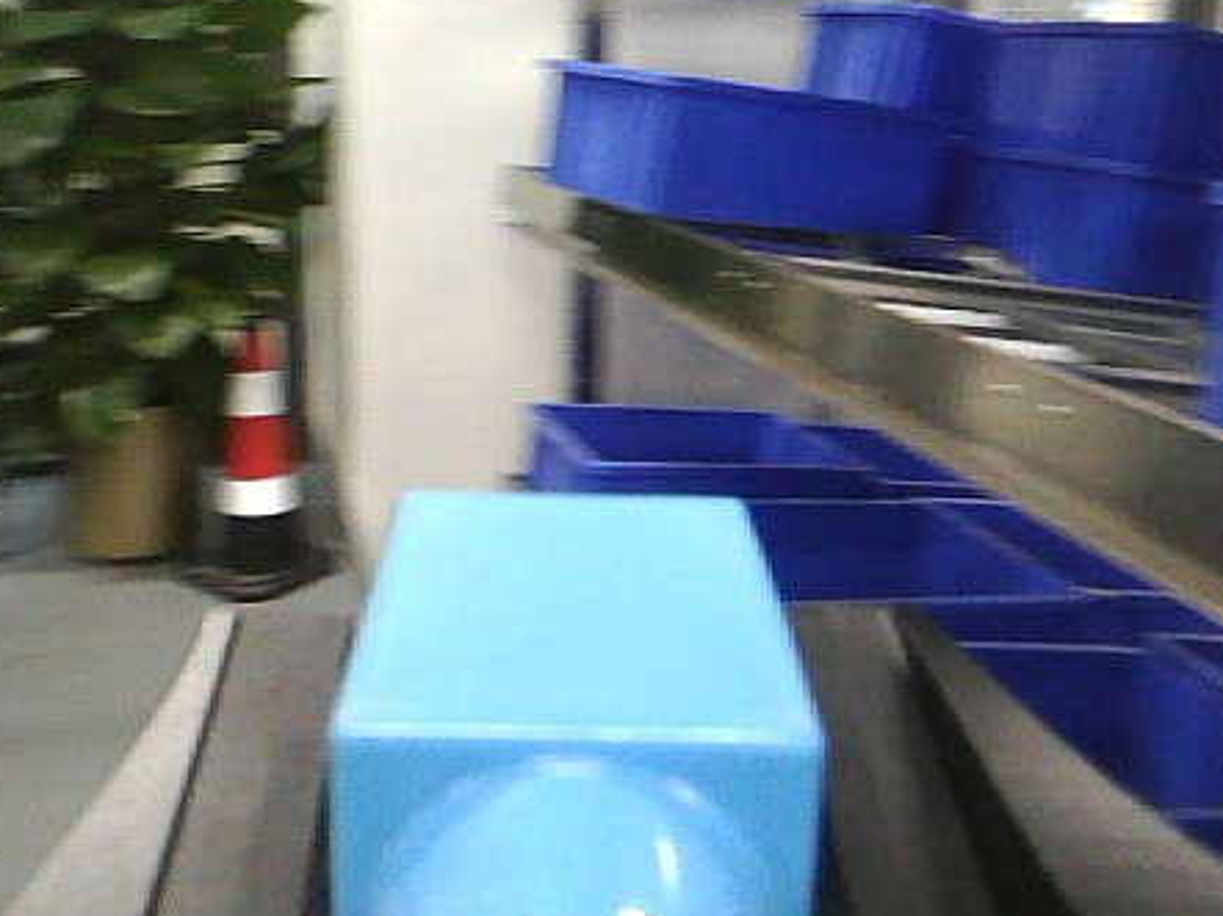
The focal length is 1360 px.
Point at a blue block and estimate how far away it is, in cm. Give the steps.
Position in the image: (576, 748)
Edges: (333, 769), (820, 769)
Size in the image = 820 − 333 = 487 px
True size ≈ 3.0 cm
Distance = focal length × true size / size in the image = 1360 × 3.0 / 487 = 8.4 cm
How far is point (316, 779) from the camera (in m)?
0.090
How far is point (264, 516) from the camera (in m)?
2.722
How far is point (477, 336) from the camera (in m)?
2.413
